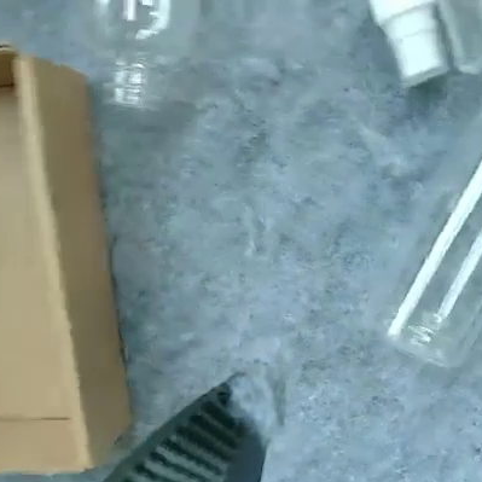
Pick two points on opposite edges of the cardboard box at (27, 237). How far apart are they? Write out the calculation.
Physical span ~ 15.5 cm
Edges: (27, 56), (27, 471)
Span in the image = 471 - 56 = 415 px
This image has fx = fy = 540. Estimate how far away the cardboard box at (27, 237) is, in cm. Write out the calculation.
Depth = focal length * physical span / span in the image = 540 * 15.5 / 415 = 20.2 cm
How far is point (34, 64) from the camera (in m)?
0.194
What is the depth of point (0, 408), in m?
0.262
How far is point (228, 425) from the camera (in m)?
0.108
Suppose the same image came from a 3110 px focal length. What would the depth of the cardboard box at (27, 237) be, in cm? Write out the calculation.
Depth = focal length * physical span / span in the image = 3110 * 15.5 / 415 = 116.2 cm
